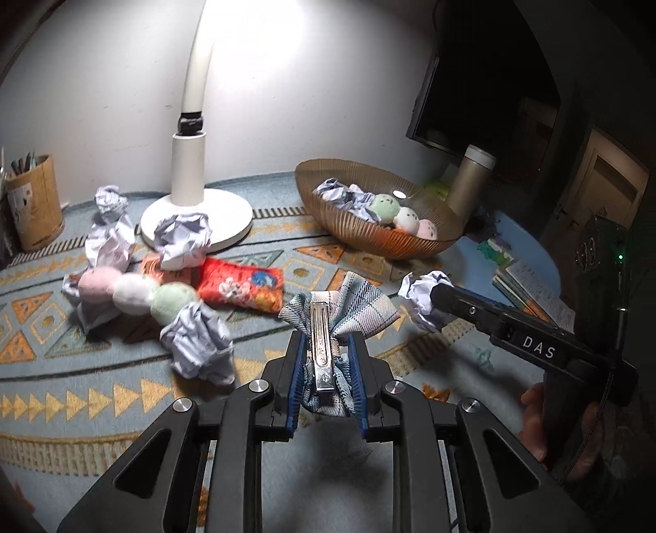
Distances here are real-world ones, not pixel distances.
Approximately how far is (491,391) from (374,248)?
21.6 centimetres

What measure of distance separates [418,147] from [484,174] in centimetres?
19.6

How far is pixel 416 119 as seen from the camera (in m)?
0.365

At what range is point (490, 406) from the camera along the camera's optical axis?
19.3 cm

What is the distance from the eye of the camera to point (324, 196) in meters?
0.298

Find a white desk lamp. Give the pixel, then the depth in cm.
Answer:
(193, 205), 31.1 cm

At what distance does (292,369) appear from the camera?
8.6cm

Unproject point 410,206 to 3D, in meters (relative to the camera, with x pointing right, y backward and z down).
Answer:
(0.154, -0.424, -0.121)

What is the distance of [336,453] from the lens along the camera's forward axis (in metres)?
0.145

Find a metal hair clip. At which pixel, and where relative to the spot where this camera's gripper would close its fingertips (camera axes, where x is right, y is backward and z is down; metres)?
[320, 328], offset (-0.002, 0.011, -0.008)

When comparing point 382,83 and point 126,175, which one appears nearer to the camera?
point 126,175

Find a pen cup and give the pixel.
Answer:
[33, 205]

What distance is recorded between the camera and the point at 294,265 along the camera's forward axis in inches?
11.50

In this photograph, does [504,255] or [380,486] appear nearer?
[380,486]

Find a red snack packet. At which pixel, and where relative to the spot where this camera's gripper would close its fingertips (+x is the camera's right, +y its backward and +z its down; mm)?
(242, 287), offset (-73, -86, -23)

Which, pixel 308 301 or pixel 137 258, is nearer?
pixel 308 301

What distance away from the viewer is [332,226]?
29.5cm

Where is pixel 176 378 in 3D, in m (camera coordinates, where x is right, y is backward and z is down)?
(-0.113, -0.156, 0.080)

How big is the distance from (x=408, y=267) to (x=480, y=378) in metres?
0.185

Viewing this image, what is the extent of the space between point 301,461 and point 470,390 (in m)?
0.179

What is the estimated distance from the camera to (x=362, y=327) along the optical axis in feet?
0.413
